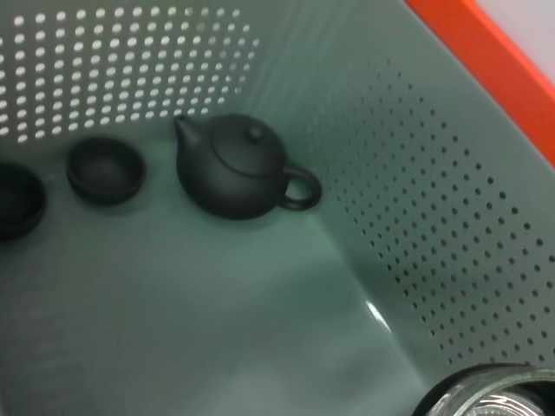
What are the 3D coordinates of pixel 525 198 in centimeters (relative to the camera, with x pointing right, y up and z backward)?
(12.4, 0.6, -27.2)

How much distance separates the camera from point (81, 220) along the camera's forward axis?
1.066 feet

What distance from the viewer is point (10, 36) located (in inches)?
9.85

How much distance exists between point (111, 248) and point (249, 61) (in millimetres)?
149

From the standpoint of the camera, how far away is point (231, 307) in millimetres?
330

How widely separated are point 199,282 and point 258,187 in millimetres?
72

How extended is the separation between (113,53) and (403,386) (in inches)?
10.63

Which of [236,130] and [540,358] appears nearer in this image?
[540,358]

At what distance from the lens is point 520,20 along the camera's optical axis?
10.77 inches

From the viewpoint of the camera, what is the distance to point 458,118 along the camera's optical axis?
0.938ft

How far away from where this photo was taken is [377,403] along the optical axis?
33.0 cm

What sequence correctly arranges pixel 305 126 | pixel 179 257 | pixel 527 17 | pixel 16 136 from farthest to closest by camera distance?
pixel 305 126 > pixel 179 257 > pixel 16 136 > pixel 527 17

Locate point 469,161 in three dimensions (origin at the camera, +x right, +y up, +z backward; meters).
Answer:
(0.102, 0.027, -0.288)

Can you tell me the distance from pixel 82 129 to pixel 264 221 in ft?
0.440

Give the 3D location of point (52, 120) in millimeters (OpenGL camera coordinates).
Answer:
(-134, 52, -309)

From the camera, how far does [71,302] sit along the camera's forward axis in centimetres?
29.7

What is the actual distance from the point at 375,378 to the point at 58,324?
0.194 metres

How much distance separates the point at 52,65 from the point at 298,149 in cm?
17.7

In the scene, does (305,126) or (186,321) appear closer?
(186,321)

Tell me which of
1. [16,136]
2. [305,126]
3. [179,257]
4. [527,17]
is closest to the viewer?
[527,17]

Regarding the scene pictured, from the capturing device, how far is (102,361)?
0.285 meters

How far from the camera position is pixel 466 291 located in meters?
0.314

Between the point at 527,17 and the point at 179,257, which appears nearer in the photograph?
the point at 527,17
